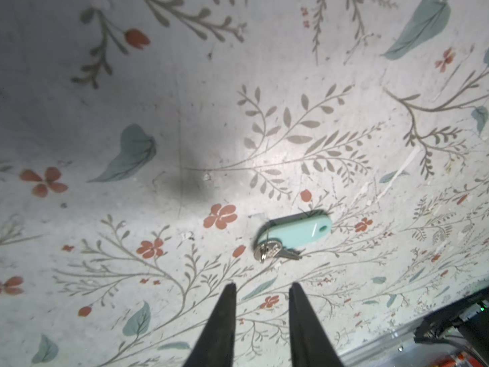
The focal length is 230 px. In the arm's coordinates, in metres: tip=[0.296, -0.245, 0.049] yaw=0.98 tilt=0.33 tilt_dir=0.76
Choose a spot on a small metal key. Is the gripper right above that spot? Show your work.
Small metal key: pixel (269, 249)
Where the gripper would land: (237, 232)
Gap right in the picture ~ 0.019 m
Gap up in the picture ~ -0.020 m
Picture right, in the arm's axes = (cos(yaw), sin(yaw)) = (cos(0.98), sin(0.98)) = (0.557, 0.830)
Picture up, in the arm's axes = (-sin(yaw), cos(yaw)) = (-0.830, 0.557)
Move = gap right * picture right + gap up * picture up = 0.019 * (0.557, 0.830) + (-0.020) * (-0.830, 0.557) = (0.027, 0.005) m
Goal = tip + move = (0.296, -0.245) + (0.027, 0.005) = (0.323, -0.240) m
Distance to move = sqrt(0.027**2 + 0.005**2) = 0.027 m
Lined up (within 0.02 m)? 0.027 >= 0.02, so no
